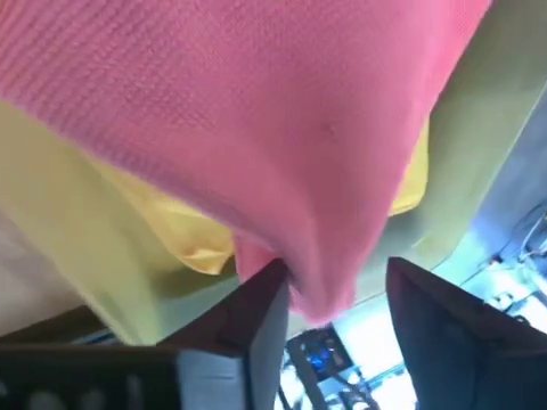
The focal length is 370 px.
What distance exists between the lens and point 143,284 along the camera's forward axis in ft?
0.65

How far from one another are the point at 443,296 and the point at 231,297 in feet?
0.14

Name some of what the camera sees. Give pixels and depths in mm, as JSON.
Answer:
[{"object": "yellow towel", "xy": [182, 232], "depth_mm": 193}]

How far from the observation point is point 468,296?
0.07m

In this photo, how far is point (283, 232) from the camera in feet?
0.35

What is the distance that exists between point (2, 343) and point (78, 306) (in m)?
0.04

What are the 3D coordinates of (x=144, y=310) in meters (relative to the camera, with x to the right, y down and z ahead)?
(-0.066, 0.054, 0.194)

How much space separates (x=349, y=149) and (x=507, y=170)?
2.60 metres

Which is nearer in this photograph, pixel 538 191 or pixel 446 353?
pixel 446 353

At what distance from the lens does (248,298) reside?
7.7 cm

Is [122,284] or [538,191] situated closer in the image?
[122,284]

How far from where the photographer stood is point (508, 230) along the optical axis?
9.923ft

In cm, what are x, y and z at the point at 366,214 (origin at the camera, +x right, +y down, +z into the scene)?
(2.8, 0.3, 11.1)

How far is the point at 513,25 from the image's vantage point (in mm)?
138

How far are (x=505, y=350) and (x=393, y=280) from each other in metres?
0.04

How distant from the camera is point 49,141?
0.15m

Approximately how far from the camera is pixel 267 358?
7.5 centimetres
